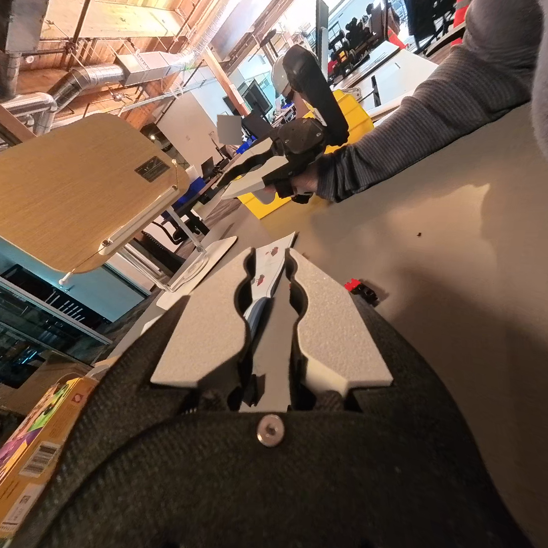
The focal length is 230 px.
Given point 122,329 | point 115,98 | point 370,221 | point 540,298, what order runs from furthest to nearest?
point 115,98
point 122,329
point 370,221
point 540,298

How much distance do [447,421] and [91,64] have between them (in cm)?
611.9

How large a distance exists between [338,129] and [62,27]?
15.479ft

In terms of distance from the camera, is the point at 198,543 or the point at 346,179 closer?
the point at 198,543

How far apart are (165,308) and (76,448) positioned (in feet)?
1.587

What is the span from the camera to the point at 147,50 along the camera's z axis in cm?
464.9

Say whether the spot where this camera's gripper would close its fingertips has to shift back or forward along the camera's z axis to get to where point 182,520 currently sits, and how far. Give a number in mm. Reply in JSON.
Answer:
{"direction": "back", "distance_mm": 113}

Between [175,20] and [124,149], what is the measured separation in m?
6.462

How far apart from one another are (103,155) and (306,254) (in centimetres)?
48.4

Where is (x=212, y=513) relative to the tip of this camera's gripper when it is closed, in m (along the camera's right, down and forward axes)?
(-0.011, 0.056, -0.113)

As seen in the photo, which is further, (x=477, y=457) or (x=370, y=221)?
(x=370, y=221)

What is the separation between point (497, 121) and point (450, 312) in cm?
25.4

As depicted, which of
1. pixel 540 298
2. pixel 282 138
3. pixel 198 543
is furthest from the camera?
pixel 282 138

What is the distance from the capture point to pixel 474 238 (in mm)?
171

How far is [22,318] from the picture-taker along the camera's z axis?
3814 mm

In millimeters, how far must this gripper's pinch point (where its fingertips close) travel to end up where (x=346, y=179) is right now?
232

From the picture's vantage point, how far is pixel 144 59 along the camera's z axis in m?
4.019

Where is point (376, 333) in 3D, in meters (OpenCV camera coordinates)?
(0.035, 0.020, 0.078)

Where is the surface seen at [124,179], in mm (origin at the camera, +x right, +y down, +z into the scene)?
(-314, -198, 482)

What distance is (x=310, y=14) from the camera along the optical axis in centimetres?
472.8

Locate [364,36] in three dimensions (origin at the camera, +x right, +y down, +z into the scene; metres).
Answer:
(1.078, -2.819, 2.728)

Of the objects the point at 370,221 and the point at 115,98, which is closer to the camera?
the point at 370,221

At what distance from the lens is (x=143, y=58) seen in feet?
13.158

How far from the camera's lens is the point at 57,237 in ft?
1.285

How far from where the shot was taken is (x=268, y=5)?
174.90 inches

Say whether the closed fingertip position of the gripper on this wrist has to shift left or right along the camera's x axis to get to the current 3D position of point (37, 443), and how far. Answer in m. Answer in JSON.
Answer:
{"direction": "left", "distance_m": 0.292}

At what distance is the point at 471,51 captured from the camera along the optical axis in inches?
9.15
